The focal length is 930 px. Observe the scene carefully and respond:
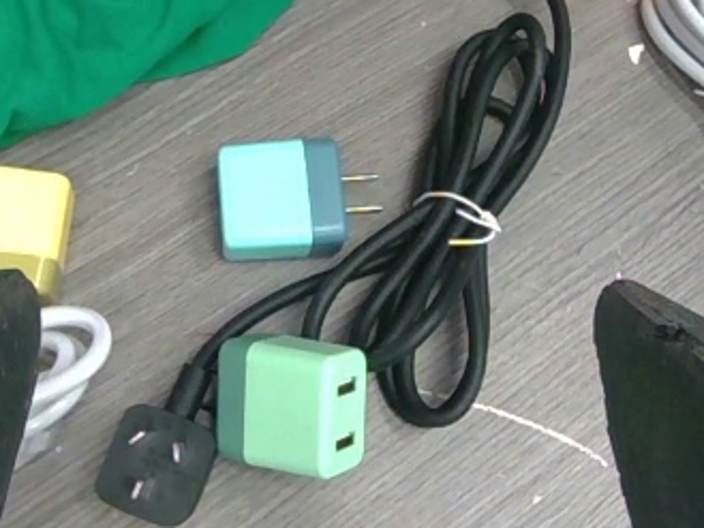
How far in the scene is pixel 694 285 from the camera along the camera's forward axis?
1.258 feet

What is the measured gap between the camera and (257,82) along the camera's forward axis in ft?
1.225

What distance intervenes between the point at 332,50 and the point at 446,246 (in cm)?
10.3

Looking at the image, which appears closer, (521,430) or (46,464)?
(46,464)

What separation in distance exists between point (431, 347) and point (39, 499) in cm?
15.0

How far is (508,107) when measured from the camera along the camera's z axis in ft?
1.250

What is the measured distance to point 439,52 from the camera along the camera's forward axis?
15.37 inches

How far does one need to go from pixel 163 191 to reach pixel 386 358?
10.7 cm

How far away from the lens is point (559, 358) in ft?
1.203

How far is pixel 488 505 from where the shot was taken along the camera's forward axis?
1.144ft

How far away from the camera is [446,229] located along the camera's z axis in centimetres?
34.0

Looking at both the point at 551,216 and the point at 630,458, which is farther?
the point at 551,216

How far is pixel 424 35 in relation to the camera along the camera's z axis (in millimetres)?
392

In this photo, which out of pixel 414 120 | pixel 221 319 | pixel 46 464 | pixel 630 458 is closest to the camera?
pixel 630 458

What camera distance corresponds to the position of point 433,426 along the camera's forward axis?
1.119ft

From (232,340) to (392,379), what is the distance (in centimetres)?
6.4

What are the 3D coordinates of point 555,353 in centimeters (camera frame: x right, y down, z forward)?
(7.9, 3.4, 36.7)

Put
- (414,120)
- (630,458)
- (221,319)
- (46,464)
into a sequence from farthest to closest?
(414,120), (221,319), (46,464), (630,458)

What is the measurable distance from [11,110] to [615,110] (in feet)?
0.811

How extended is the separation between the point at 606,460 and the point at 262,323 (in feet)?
0.460

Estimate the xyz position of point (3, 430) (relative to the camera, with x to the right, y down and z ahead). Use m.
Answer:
(-0.050, 0.024, 0.134)

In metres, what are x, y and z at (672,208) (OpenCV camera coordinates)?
(0.135, -0.024, 0.391)

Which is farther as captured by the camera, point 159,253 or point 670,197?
point 670,197
